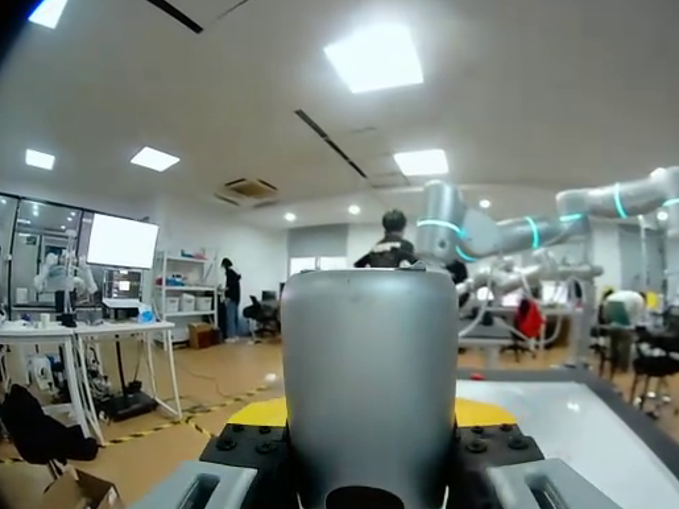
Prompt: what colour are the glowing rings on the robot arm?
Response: cyan / light blue

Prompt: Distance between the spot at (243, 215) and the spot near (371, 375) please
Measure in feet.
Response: Around 18.5 ft

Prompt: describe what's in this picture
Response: A robotics lab seen from a gripper camera, with a large silver-grey object filling the foreground, robot arms on the right, and people, desks and shelves in the background.

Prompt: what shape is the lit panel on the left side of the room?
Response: rectangular

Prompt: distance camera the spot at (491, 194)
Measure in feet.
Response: Around 12.5 ft

